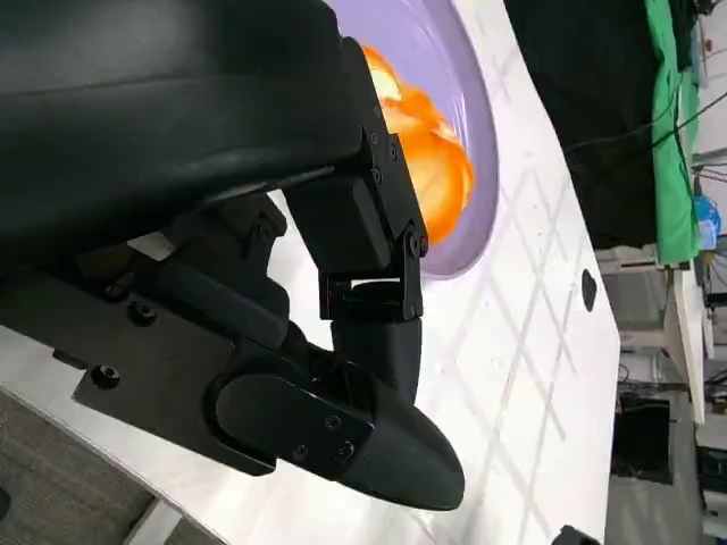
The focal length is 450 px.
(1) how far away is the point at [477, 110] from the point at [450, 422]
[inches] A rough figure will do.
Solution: Close to 9 inches.
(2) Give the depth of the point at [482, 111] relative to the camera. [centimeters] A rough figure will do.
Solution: 34 centimeters, roughly.
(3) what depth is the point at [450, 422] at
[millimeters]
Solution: Its depth is about 312 millimeters.
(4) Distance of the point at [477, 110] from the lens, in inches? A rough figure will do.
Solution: Estimated at 14 inches.
